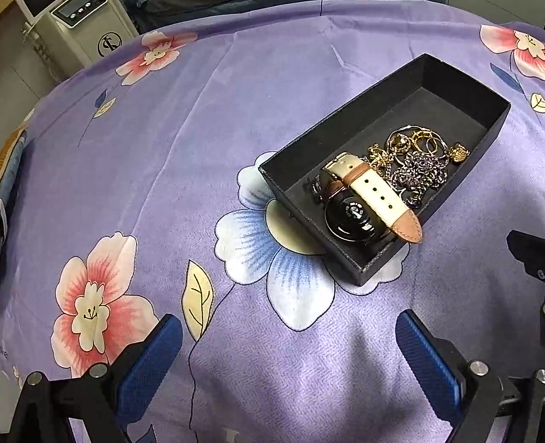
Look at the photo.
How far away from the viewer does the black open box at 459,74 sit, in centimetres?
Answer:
16.6
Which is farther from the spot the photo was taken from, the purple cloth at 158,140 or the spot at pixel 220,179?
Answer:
purple cloth at 158,140
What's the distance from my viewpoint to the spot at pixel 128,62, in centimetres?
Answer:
41.0
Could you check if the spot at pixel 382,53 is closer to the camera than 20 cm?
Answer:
no
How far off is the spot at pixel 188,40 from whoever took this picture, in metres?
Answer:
0.383
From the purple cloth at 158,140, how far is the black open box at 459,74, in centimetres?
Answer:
31.2
